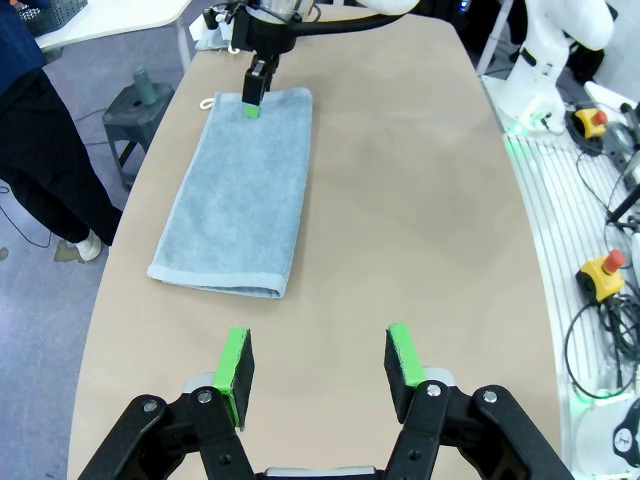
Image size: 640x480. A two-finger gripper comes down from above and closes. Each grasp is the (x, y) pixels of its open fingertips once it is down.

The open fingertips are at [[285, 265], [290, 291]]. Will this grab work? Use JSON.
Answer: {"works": false, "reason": "slips"}

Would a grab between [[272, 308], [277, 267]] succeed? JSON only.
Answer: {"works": true}

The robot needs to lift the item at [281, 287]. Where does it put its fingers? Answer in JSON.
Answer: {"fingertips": [[266, 311], [283, 261]]}

